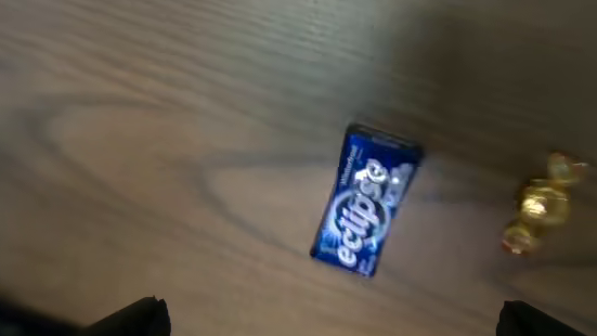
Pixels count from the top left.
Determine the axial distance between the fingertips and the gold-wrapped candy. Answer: 79 millimeters
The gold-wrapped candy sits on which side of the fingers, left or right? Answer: right
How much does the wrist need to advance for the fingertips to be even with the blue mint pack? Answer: 94 millimeters
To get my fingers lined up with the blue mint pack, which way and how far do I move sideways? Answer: right 14 millimeters
